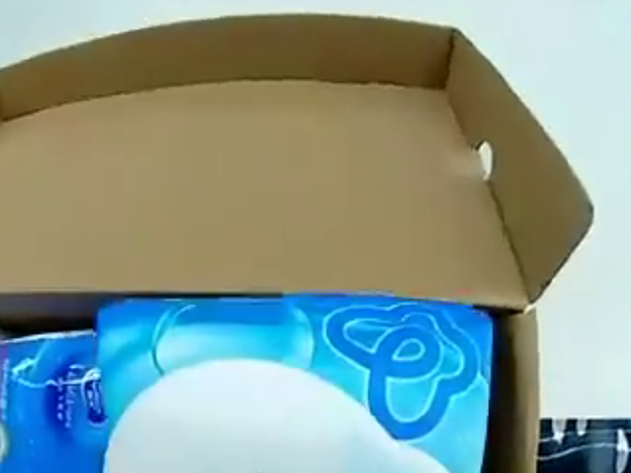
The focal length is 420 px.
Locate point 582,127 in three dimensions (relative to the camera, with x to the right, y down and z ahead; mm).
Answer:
(201, -94, 265)

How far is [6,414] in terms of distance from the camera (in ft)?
0.43

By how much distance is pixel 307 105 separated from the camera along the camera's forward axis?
0.20 metres

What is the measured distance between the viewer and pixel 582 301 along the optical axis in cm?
20.8

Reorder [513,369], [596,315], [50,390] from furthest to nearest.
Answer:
[596,315]
[50,390]
[513,369]

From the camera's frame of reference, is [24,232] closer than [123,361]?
No

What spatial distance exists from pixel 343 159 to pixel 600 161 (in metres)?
0.21

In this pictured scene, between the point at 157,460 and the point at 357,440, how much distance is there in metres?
0.04

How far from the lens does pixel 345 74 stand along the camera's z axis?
219 millimetres

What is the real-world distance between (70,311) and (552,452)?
0.24m

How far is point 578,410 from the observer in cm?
18.3

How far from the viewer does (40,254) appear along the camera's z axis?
0.14 m

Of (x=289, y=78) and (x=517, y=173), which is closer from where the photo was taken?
(x=517, y=173)

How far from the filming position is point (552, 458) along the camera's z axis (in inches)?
6.81

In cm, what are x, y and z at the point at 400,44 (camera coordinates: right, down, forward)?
(4.6, -10.5, 20.6)

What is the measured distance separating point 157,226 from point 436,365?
0.11 m

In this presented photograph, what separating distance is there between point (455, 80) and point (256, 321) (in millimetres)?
180

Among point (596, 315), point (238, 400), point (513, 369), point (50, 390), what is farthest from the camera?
point (596, 315)

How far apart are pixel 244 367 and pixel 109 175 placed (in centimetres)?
13.7

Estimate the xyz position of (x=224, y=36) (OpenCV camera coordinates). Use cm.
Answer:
(-4.6, -11.2, 20.6)

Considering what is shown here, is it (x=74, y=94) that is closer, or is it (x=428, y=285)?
(x=428, y=285)

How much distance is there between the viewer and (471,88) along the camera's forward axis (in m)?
0.18

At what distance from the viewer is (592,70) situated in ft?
0.98
